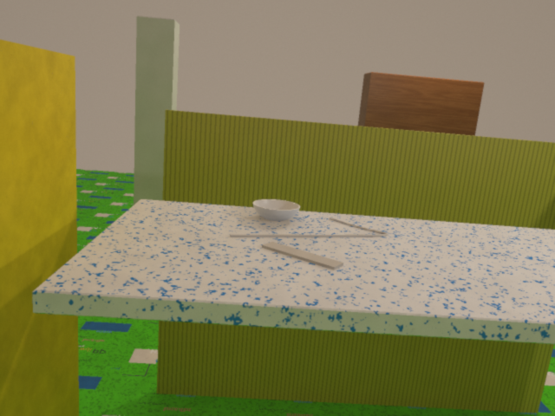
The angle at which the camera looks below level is 13°.
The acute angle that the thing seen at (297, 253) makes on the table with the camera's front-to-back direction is 55°.
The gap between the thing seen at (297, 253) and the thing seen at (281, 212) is 5.2in.
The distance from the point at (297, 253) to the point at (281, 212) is 7.5in.
